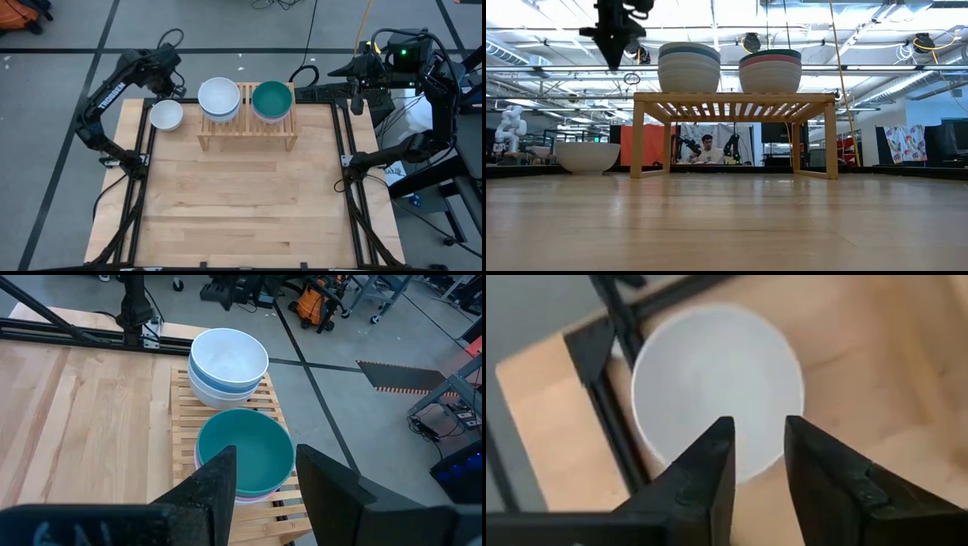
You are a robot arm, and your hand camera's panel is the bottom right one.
Along the tool's pointing axis, how far past the tip is the lone white bowl at pixel (718, 389)? I need it in cm. Use a full sentence. Answer: The forward distance from the fingertips along the tool axis to the lone white bowl at pixel (718, 389) is 24.1 centimeters.
Checking alignment with the lone white bowl at pixel (718, 389): does the arm go left or right? Use a full sentence. Answer: Compared with the jaws, the lone white bowl at pixel (718, 389) is off to the left.
